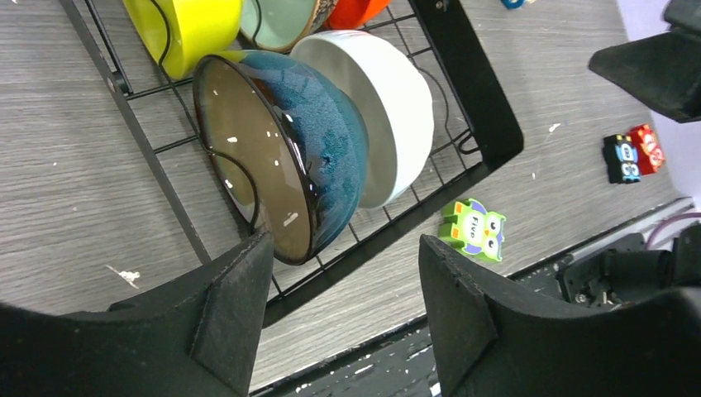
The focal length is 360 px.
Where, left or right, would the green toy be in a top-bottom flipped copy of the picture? Right.
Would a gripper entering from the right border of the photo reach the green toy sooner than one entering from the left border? Yes.
